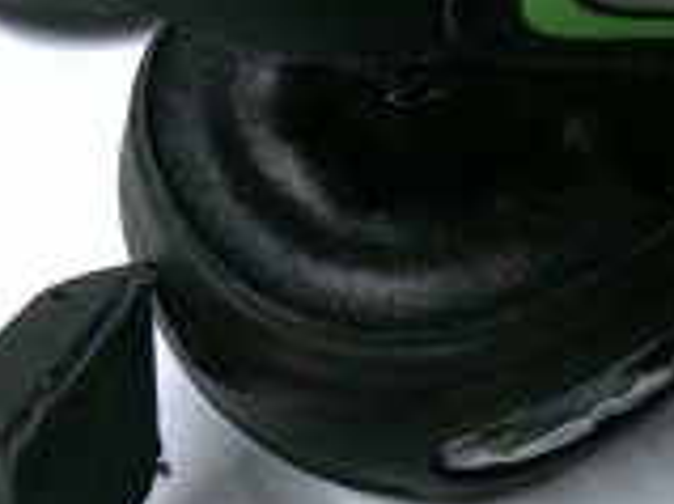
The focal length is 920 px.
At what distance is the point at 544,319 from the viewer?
0.091m

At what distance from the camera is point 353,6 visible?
0.065 meters

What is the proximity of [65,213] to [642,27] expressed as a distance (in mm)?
91

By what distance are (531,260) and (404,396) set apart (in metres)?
0.019

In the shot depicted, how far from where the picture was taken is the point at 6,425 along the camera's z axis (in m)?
0.065

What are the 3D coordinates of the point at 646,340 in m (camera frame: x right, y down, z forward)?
(0.032, 0.009, 0.094)

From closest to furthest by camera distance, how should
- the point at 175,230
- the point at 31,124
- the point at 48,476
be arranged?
the point at 48,476
the point at 175,230
the point at 31,124

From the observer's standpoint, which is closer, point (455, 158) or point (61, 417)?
point (61, 417)

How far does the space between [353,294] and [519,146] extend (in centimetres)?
2.4

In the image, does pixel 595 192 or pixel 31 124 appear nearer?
pixel 595 192

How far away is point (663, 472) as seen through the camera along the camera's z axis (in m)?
0.108

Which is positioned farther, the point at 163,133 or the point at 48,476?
the point at 163,133

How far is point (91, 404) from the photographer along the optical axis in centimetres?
7.7

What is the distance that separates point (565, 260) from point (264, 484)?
0.047 metres

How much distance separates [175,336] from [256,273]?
11mm

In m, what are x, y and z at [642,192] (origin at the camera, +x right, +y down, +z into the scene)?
(0.032, -0.006, 0.094)

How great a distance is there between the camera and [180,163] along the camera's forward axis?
0.101 m

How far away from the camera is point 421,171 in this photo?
0.328 ft

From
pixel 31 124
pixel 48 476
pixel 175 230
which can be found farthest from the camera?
pixel 31 124

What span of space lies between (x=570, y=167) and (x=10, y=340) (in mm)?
58

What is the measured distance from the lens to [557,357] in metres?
0.092

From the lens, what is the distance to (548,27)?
69mm

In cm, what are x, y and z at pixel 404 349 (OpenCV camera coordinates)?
(0.7, 1.0, 9.2)
